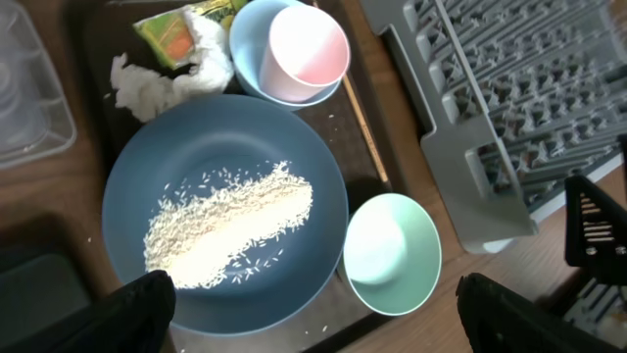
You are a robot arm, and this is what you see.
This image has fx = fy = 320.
**Question:** how far sideways is the pink cup from the tool tip
Reply in plain English.
**Answer:** Should be 0.9 cm left.

**Question:** How much up or down, in gripper terms, separates the jaws' aim from the pink cup? Reply in plain English.
**Answer:** Approximately 3.6 cm up.

**Question:** Must the jaws be moved left so they line up with the light blue bowl @ (x=256, y=16)?
**Answer:** Yes

